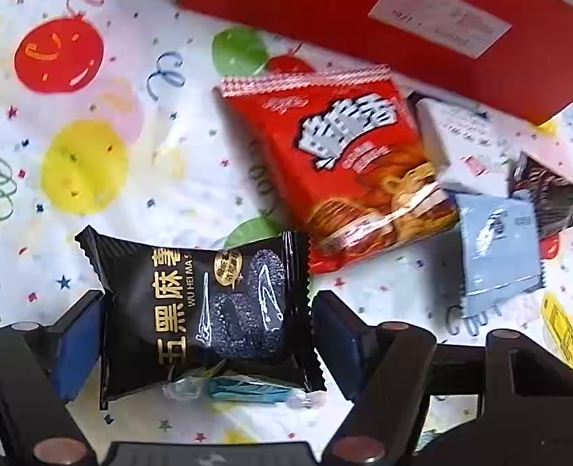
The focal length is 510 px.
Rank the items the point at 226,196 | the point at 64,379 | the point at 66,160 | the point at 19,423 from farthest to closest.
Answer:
the point at 226,196, the point at 66,160, the point at 64,379, the point at 19,423

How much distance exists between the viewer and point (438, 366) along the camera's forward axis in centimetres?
9.7

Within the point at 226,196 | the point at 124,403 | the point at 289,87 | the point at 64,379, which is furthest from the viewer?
the point at 289,87

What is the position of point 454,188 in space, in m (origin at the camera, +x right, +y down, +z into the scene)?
(0.094, -0.023, 0.271)

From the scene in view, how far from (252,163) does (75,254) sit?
9.4 cm

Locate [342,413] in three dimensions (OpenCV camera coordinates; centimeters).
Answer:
(2.7, 8.0, 21.8)

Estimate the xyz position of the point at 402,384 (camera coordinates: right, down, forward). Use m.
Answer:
(0.021, 0.026, 0.084)

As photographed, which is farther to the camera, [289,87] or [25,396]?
[289,87]

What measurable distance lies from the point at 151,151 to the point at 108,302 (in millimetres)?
109

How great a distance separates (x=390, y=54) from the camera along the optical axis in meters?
0.290

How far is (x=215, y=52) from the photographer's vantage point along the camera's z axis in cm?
25.6

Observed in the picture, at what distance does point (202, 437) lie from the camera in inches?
7.53

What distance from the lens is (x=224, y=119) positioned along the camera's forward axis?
9.64 inches

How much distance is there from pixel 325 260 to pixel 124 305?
0.339ft

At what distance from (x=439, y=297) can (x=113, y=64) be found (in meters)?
0.206

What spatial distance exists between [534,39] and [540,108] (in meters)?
0.078

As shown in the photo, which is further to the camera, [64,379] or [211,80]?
[211,80]

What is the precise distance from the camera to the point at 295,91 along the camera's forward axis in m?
0.248

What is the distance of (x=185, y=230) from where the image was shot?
0.218 m

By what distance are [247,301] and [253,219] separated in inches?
3.64

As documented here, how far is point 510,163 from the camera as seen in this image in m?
0.319

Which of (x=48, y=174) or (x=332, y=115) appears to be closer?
(x=48, y=174)

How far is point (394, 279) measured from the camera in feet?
0.826
